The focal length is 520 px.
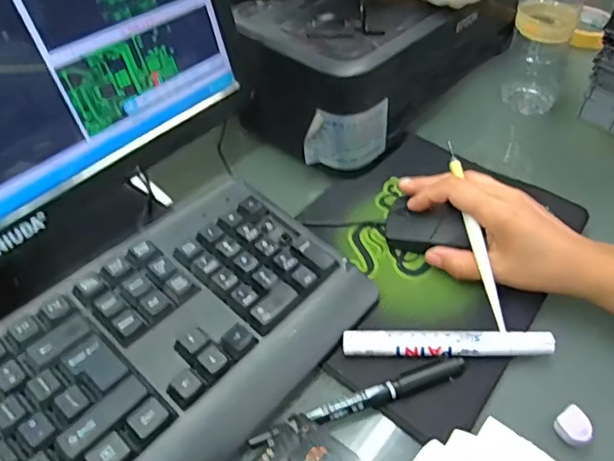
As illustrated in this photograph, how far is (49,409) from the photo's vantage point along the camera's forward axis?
0.332 meters

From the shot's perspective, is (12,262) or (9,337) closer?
(9,337)

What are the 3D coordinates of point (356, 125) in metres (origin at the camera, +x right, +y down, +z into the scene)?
(0.044, -0.093, 0.442)

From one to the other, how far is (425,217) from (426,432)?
0.159m

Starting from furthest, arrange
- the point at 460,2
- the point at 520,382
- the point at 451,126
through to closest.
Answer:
the point at 451,126
the point at 460,2
the point at 520,382

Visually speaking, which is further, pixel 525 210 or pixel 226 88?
pixel 226 88

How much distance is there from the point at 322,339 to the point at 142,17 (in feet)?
0.843

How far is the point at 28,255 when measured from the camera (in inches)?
17.75

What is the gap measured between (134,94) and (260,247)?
0.470 ft

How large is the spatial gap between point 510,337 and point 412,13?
297 mm

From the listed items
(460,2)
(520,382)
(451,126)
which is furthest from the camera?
(451,126)

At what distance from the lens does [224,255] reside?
39.4cm

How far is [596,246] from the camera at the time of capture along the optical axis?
0.360 m

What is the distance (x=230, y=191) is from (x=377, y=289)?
0.144 metres

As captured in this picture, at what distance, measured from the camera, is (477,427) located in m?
0.334

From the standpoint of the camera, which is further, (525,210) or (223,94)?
(223,94)

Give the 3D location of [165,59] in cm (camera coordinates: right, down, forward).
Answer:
(-10.4, -13.0, 39.8)

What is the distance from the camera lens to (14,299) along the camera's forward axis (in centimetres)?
45.5

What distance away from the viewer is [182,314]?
0.368 meters

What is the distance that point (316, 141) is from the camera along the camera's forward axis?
46.4 centimetres

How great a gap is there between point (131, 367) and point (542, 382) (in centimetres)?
26.2

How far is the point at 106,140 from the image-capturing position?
38.9 centimetres

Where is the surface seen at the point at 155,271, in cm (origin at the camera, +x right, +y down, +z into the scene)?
(-10.0, 2.5, 38.6)
